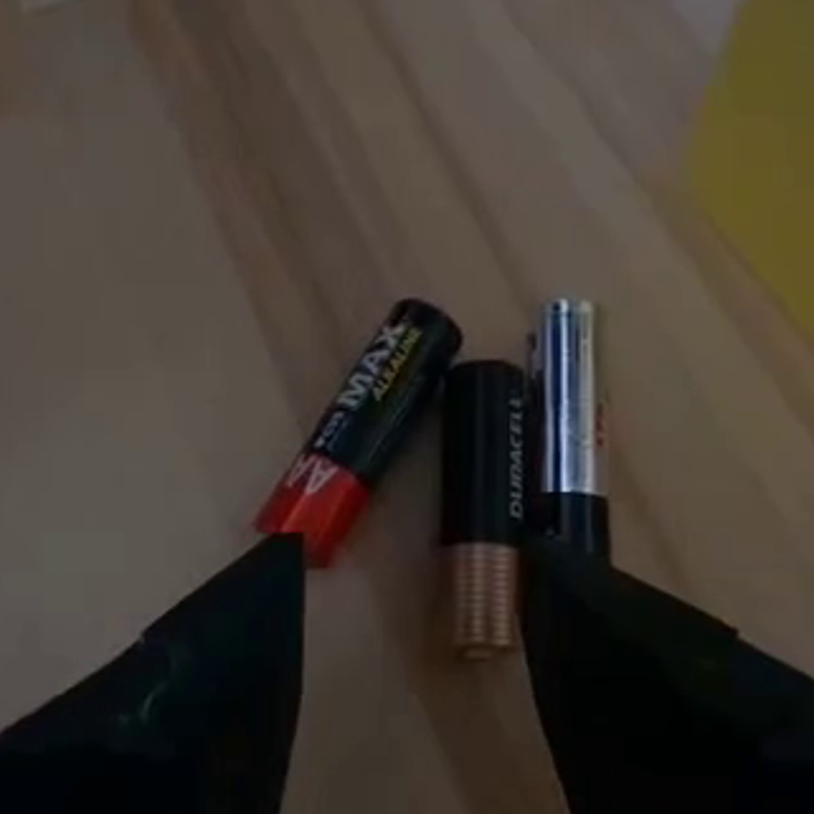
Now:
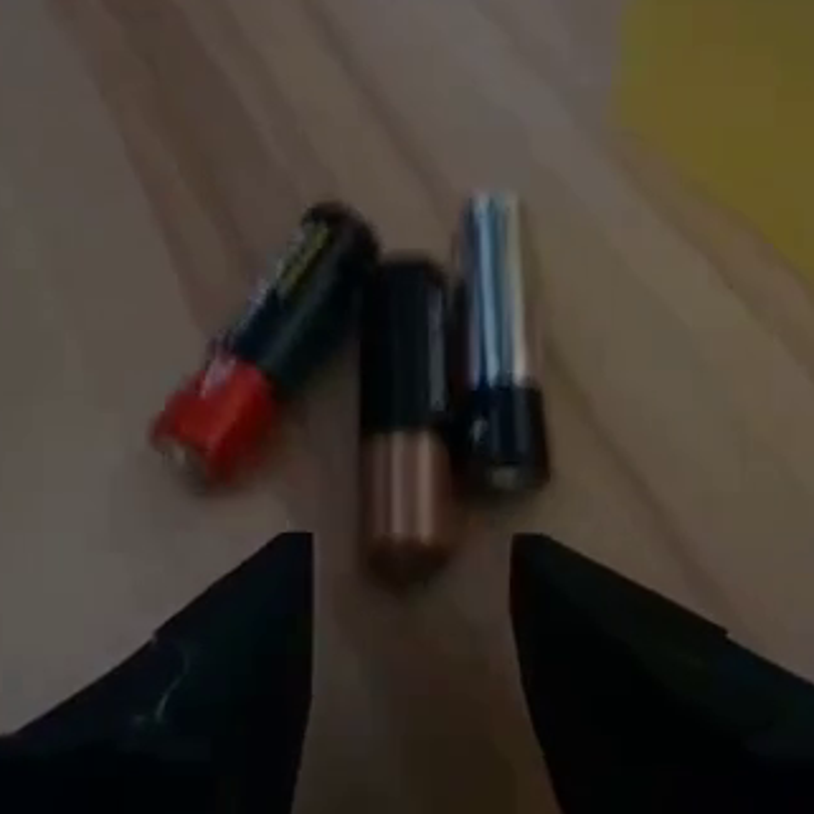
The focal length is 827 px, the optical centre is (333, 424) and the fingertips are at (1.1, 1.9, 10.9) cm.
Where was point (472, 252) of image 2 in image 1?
[549, 357]
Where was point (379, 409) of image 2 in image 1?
[459, 513]
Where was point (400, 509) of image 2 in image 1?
[479, 613]
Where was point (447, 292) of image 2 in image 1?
[524, 397]
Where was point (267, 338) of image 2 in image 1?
[360, 444]
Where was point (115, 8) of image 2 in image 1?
[199, 50]
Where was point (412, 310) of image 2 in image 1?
[492, 413]
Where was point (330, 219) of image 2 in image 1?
[418, 320]
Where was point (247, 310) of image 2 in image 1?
[341, 417]
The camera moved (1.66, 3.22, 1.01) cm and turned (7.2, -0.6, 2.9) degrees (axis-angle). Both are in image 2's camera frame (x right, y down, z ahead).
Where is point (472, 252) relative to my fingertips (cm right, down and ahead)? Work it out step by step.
Same point in image 1: (549, 357)
Lens distortion: small
Corrected for the turn = (549, 357) rotated by (-7.2, 0.6, -2.9) degrees = (557, 450)
Parallax in y = 450 - 252 = 198 px
Pixels from centre = 450 - 424 = 26 px
Depth = (focal length * move down - pixels from centre * move ahead) / parallax = (827 * 3.22 - 26 * 1.01) / 198 = (2662.94 - 26.26) / 198 = 2636.68 / 198 = 13.3 cm
Right of the camera = (x - centre x) * depth / focal length = (472 - 333) * 13.3 / 827 = 2.2 cm
Down from the camera = (y - centre y) * depth / focal length = (252 - 424) * 13.3 / 827 = -2.8 cm
From the fingertips = (right, down, depth) - fingertips = (2.2, -2.8, 13.3) - (1.1, 1.9, 10.9) = (1.1, -4.7, 2.4) cm
Between the fingers? no
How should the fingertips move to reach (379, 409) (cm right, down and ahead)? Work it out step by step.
Same point in image 1: (459, 513)
Lens distortion: small
Corrected for the turn = (459, 513) rotated by (-7.2, 0.6, -2.9) degrees = (478, 613)
Parallax in y = 613 - 409 = 204 px
Pixels from centre = 613 - 424 = 189 px
Depth = (focal length * move down - pixels from centre * move ahead) / parallax = (827 * 3.22 - 189 * 1.01) / 204 = (2662.94 - 190.89) / 204 = 2472.05 / 204 = 12.1 cm
Right of the camera = (x - centre x) * depth / focal length = (379 - 333) * 12.1 / 827 = 0.7 cm
Down from the camera = (y - centre y) * depth / focal length = (409 - 424) * 12.1 / 827 = -0.2 cm
From the fingertips = (right, down, depth) - fingertips = (0.7, -0.2, 12.1) - (1.1, 1.9, 10.9) = (-0.4, -2.1, 1.2) cm
Between the fingers? no
